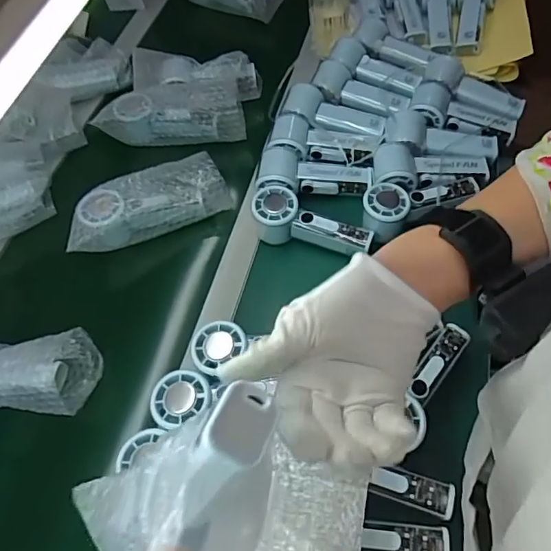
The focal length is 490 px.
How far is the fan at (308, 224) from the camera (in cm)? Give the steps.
Endpoints: (254, 194), (368, 252)
True size: about 16.2 cm
Size in the image = sqrt((368 - 254)^2 + (252 - 194)^2) = 128 px
Distance from the camera = focal length * true size / size in the image = 490 * 16.2 / 128 = 62.0 cm
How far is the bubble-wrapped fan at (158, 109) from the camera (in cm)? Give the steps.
Endpoints: (91, 121), (243, 110)
True size: about 23.2 cm
Size in the image = sqrt((243 - 91)^2 + (121 - 110)^2) = 152 px
Distance from the camera = focal length * true size / size in the image = 490 * 23.2 / 152 = 74.8 cm
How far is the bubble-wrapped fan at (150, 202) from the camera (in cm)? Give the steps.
Endpoints: (66, 250), (233, 193)
True size: about 23.2 cm
Size in the image = sqrt((233 - 66)^2 + (250 - 193)^2) = 176 px
Distance from the camera = focal length * true size / size in the image = 490 * 23.2 / 176 = 64.6 cm
